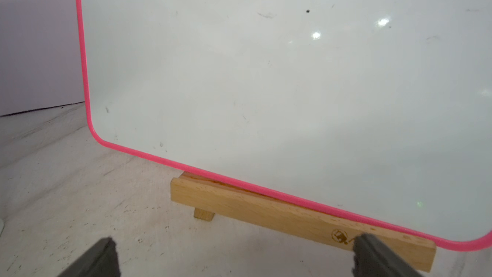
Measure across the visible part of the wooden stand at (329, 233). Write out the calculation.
Physical size ~ 19.2 cm
Opposite edges: (170, 189), (433, 262)
Size in pixels = sqrt((433 - 170)**2 + (262 - 189)**2) = 273 px
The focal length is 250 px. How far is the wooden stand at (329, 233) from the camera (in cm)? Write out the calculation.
Distance = focal length * physical size / size in pixels = 250 * 19.2 / 273 = 17.6 cm
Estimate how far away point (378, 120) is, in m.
0.16
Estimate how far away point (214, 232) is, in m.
0.23
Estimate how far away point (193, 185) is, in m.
0.21
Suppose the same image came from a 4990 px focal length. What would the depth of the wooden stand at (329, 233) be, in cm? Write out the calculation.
Distance = focal length * physical size / size in pixels = 4990 * 19.2 / 273 = 350.9 cm
